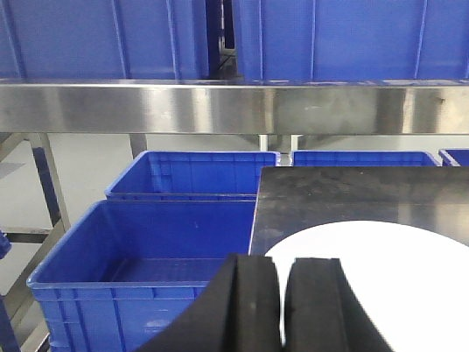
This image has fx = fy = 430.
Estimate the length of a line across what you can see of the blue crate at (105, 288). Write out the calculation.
Physical size ≈ 40.7 cm
Endpoints: (50, 339), (199, 202)
Apparent size = sqrt((199 - 50)^2 + (339 - 202)^2) = 202 px
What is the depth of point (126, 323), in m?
0.771
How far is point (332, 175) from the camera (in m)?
0.532
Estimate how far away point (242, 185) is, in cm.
128.2
